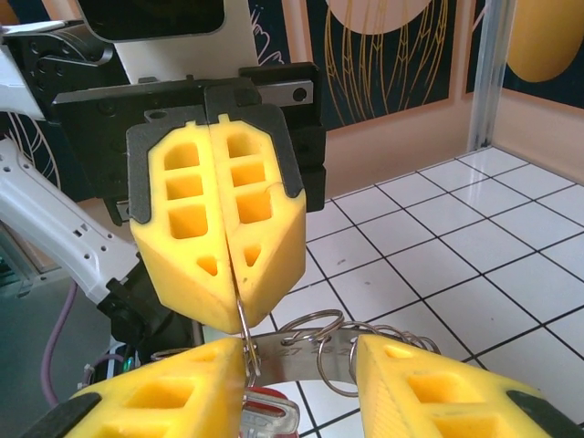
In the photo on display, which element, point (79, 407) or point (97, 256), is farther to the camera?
point (97, 256)

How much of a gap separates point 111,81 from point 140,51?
91mm

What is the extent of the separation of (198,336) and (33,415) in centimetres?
21.8

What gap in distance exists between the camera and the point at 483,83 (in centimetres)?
79.2

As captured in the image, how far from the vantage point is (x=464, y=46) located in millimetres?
748

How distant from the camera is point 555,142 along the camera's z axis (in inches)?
28.09

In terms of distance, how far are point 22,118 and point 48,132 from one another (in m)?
0.039

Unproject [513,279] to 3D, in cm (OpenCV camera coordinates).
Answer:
(30.9, 7.9, 49.8)

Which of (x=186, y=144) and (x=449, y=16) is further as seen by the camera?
(x=449, y=16)

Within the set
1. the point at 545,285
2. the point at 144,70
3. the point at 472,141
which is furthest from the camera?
the point at 472,141

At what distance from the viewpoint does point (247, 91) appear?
128mm

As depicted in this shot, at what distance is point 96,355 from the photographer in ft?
1.667

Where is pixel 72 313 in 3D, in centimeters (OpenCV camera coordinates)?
(-35.9, 14.8, 58.5)

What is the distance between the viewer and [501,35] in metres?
0.732

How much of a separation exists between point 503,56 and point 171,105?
85.0 centimetres

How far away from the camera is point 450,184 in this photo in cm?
71.5

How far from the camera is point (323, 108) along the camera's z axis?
28.28 inches
